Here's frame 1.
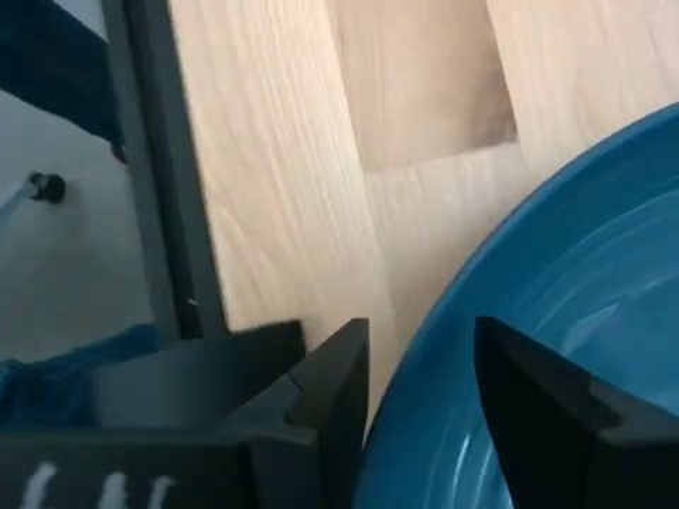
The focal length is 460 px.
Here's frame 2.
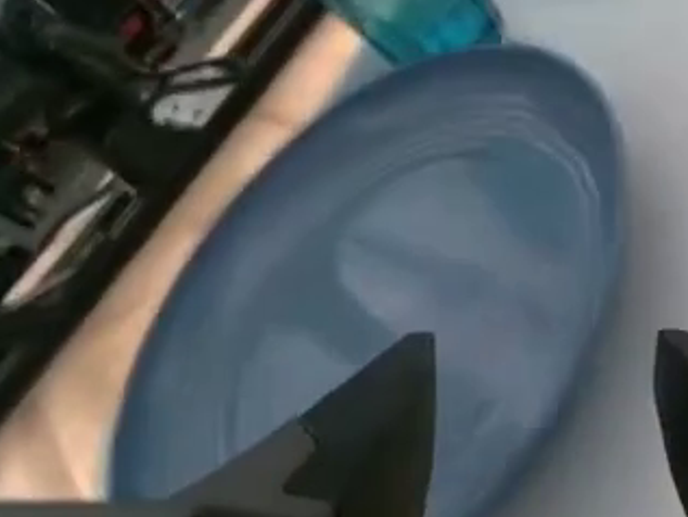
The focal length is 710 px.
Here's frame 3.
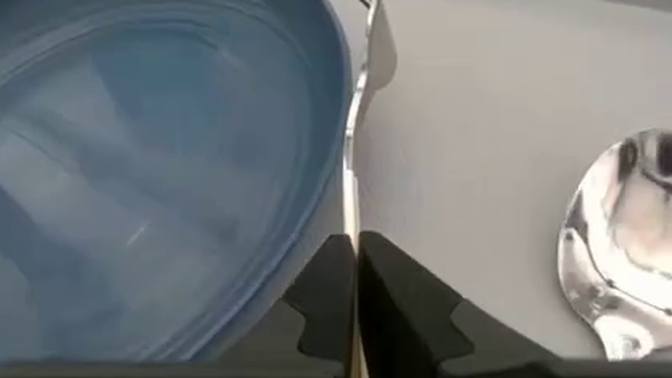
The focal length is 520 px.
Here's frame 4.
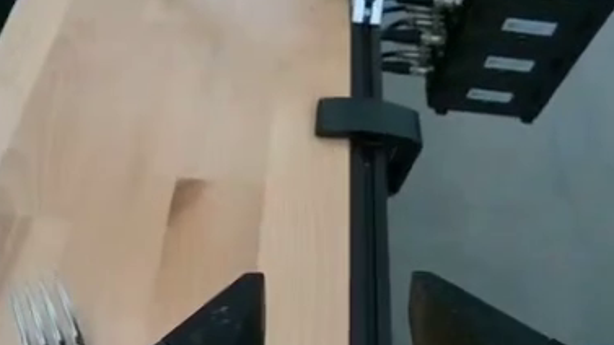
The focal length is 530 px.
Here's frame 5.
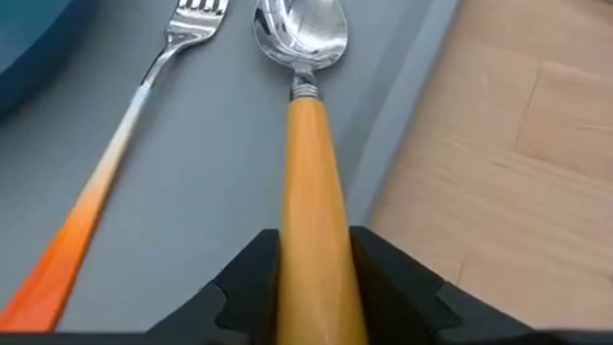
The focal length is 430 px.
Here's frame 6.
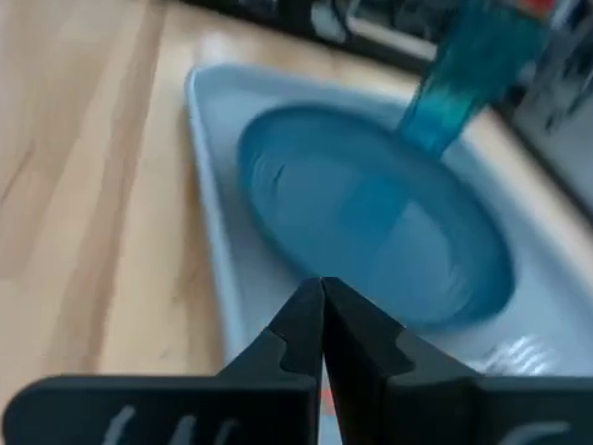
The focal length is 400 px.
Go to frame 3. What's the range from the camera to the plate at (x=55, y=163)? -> ~0.194 metres.
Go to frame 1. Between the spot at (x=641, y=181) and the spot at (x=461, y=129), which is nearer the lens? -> The spot at (x=641, y=181).
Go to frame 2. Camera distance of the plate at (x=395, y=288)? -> ~0.299 metres.
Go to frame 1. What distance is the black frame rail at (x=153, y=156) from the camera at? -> ~0.131 metres.
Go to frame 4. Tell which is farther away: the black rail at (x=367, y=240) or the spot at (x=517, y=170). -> The spot at (x=517, y=170).
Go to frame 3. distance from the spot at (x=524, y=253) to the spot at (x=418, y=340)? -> ~0.105 metres.
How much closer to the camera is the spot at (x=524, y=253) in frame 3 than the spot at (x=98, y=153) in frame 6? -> 0.128 metres.
